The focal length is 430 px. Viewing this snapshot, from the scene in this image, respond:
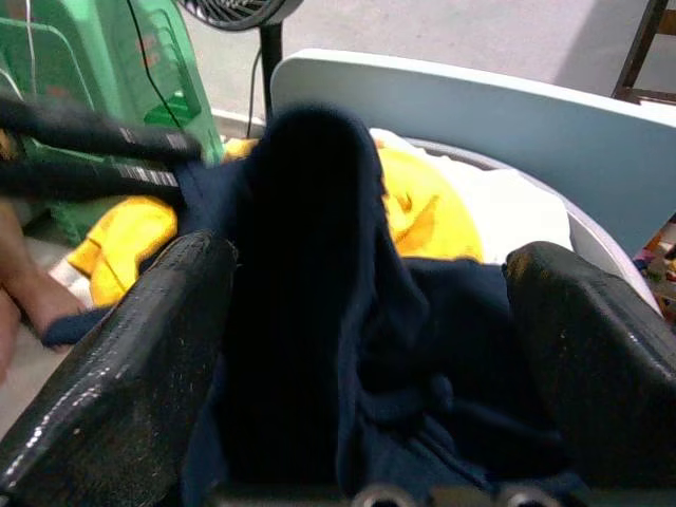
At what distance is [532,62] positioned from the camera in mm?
1041

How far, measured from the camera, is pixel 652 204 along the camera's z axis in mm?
355

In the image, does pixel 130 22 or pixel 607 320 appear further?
pixel 130 22

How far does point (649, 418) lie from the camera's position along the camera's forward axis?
6.0 centimetres

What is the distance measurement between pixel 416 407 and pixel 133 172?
156 millimetres

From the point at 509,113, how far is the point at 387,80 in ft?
0.364

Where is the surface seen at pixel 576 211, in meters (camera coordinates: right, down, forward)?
(0.186, -0.030, 0.332)

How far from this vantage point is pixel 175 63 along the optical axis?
3.089ft

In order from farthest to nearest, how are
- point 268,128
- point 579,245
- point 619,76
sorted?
point 619,76, point 579,245, point 268,128

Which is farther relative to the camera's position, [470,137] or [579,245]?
[470,137]

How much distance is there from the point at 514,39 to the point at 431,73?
2.701 ft

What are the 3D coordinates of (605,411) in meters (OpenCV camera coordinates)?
(0.043, 0.026, 0.068)

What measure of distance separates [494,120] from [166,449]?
37.2 centimetres

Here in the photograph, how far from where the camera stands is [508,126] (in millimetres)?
367

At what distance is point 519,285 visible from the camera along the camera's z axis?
98 millimetres

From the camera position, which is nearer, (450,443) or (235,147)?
(450,443)

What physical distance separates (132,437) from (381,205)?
81 mm

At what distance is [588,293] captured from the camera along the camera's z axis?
7.3 centimetres

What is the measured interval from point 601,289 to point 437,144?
33.6cm

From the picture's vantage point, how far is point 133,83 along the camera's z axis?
0.843 meters

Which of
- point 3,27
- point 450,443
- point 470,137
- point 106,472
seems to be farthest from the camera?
point 3,27

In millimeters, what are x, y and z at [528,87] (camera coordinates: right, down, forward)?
(158, -136, 353)

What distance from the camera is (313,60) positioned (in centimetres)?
39.9
